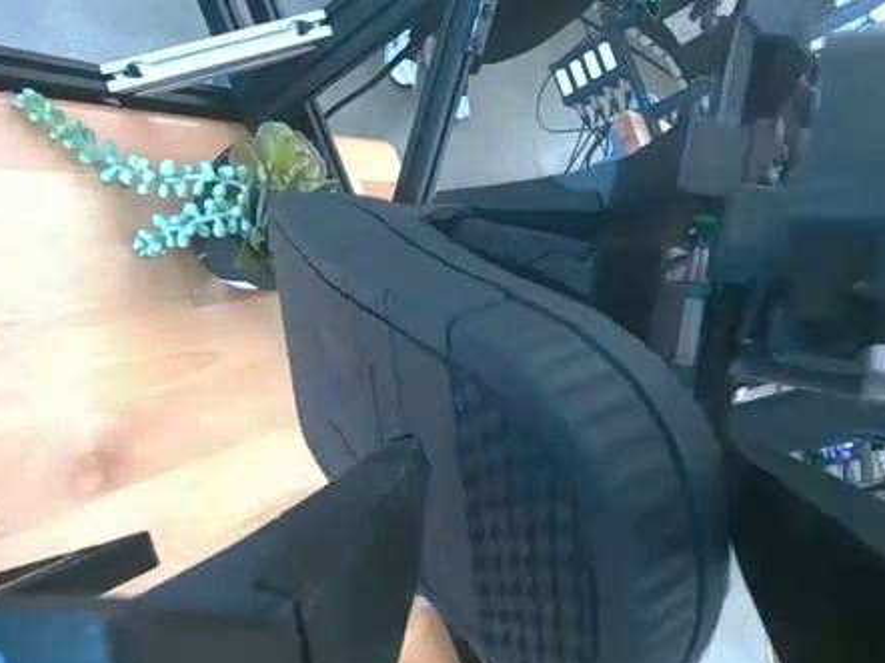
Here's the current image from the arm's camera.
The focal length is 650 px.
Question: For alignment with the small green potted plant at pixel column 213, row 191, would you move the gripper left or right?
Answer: Left

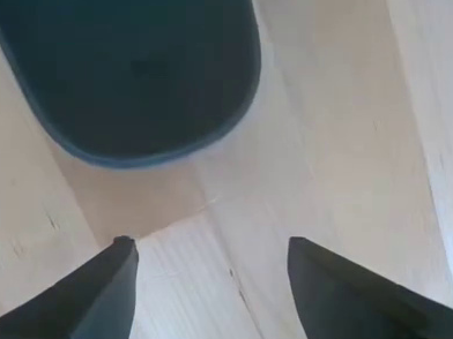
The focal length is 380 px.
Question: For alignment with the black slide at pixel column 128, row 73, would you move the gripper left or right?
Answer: Left

